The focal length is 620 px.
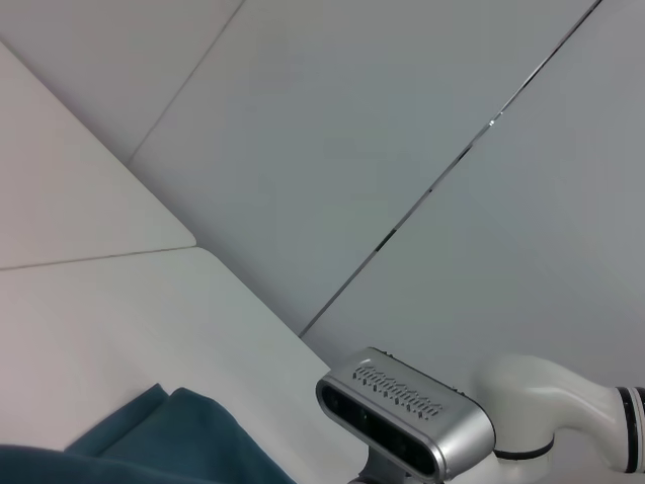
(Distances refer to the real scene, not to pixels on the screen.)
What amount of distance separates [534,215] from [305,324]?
0.358m

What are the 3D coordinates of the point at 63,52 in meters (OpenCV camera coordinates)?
(-0.414, -0.304, 0.993)

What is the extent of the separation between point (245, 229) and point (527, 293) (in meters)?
0.414

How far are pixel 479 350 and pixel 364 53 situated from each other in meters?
0.441

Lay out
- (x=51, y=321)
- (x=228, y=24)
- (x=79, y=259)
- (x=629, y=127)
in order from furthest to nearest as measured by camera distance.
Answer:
(x=228, y=24)
(x=629, y=127)
(x=79, y=259)
(x=51, y=321)

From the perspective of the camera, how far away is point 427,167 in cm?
84.8

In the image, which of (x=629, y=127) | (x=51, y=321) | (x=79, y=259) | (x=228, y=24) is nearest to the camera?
(x=51, y=321)

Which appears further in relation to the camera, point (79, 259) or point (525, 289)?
point (525, 289)

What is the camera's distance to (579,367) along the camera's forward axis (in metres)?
0.824

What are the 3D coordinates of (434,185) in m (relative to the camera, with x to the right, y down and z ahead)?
(0.154, -0.077, 0.849)

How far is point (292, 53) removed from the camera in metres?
0.888

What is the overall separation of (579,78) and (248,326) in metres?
0.524

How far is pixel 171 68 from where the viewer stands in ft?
3.103

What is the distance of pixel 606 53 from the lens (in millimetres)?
774

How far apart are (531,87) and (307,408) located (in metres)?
0.493

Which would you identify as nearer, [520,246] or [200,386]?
[200,386]

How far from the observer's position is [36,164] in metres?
0.758

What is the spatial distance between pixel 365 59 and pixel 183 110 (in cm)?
29.1

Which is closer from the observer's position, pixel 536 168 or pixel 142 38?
pixel 536 168

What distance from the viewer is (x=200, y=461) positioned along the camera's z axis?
1.629 feet

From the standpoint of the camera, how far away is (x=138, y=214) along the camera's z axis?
845 mm

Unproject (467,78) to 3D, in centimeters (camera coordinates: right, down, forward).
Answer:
(19.1, -21.6, 82.2)

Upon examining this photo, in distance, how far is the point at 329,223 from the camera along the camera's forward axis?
89.7 centimetres
